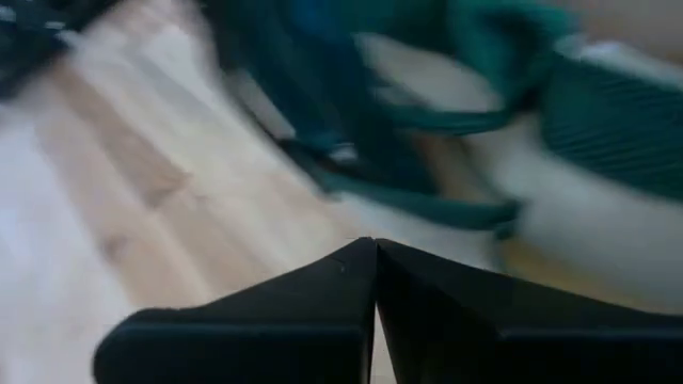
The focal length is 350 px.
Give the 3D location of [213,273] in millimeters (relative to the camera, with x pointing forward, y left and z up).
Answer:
(217, 80, -50)

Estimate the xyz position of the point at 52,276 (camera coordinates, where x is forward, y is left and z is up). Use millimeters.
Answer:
(250, 210, -60)

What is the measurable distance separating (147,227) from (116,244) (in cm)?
2.6

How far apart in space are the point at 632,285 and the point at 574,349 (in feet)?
0.517

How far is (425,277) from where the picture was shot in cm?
6.2

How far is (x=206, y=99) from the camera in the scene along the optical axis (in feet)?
0.953

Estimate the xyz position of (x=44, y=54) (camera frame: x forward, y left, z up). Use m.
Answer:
(0.374, 0.323, 0.151)

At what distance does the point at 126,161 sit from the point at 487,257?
0.279 meters

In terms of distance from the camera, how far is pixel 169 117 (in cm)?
29.3

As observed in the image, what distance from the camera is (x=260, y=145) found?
0.253m

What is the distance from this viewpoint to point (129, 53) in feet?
1.157

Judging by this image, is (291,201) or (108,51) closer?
(291,201)

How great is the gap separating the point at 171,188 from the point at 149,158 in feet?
0.138

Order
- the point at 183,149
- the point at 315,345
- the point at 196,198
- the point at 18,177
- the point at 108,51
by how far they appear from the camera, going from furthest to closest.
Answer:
the point at 108,51, the point at 18,177, the point at 183,149, the point at 196,198, the point at 315,345

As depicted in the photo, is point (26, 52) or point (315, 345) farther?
point (26, 52)

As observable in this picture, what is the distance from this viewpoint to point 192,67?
0.315 m

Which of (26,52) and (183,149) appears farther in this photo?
(26,52)

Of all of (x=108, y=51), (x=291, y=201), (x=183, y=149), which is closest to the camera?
(x=291, y=201)

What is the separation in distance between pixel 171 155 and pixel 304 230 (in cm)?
13.7

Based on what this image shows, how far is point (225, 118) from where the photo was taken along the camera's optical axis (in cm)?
27.4

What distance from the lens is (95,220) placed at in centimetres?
26.3

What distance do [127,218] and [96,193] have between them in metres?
0.046

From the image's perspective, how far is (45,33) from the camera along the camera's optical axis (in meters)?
0.371
